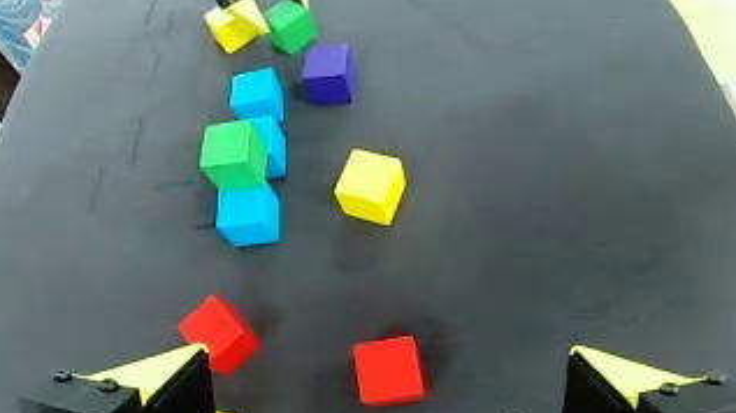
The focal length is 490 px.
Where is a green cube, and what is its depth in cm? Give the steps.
Pixel: (233, 154)
Endpoints: (233, 121), (233, 189)
Apparent span = 189 - 121 = 68 px
Actual span ≈ 3.9 cm
Depth = focal length · actual span / apparent span = 490 · 3.9 / 68 = 28.1 cm
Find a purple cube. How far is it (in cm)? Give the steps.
Pixel: (330, 59)
Endpoints: (328, 42), (328, 103)
Apparent span = 103 - 42 = 61 px
Actual span ≈ 4.3 cm
Depth = focal length · actual span / apparent span = 490 · 4.3 / 61 = 34.5 cm
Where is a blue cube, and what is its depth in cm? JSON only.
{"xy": [249, 216], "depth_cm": 27.8}
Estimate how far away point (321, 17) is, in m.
0.405
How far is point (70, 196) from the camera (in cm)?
34.6
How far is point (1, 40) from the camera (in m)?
1.555
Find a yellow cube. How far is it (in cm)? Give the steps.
Pixel: (372, 182)
Endpoints: (359, 218), (381, 155)
Apparent span = √((381 - 359)² + (218 - 155)²) = 67 px
Actual span ≈ 3.9 cm
Depth = focal length · actual span / apparent span = 490 · 3.9 / 67 = 28.5 cm
